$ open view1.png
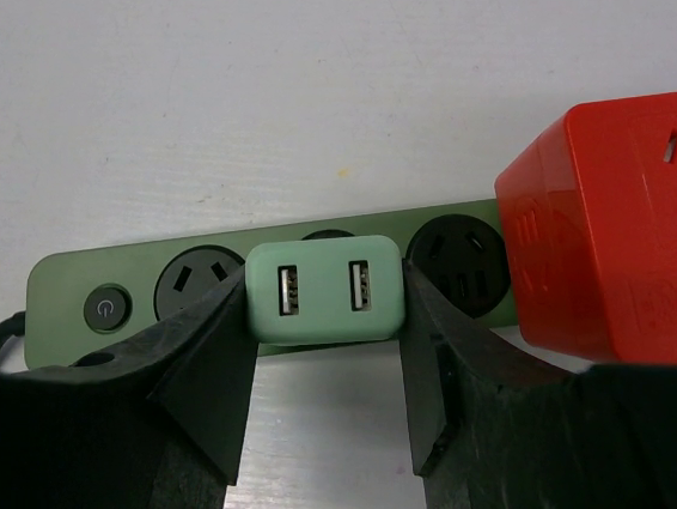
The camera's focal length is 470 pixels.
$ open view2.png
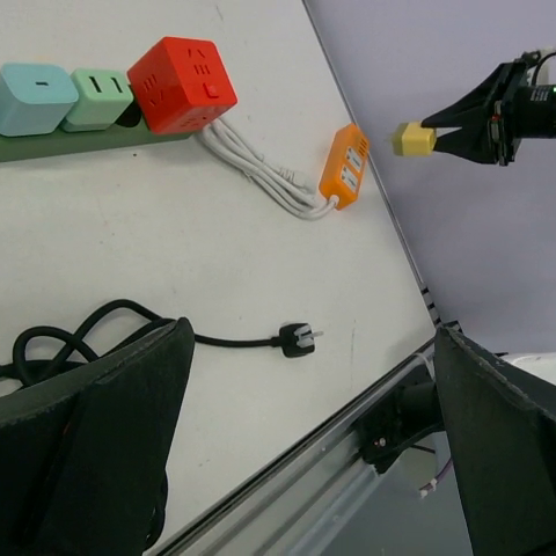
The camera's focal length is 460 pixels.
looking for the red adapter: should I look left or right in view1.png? Right
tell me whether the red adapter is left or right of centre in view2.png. Left
